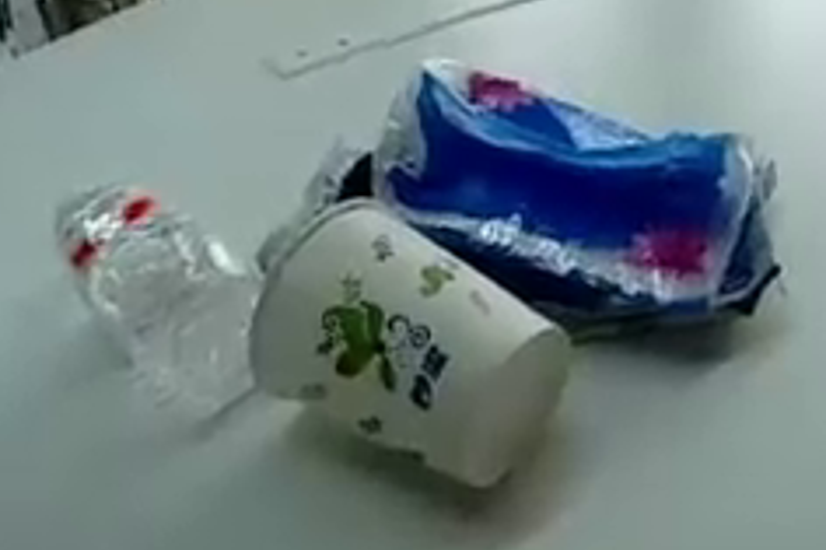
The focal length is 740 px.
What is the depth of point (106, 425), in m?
0.273
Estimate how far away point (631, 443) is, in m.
0.232
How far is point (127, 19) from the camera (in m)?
0.852
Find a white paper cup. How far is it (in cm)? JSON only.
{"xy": [383, 331], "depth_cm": 20.7}
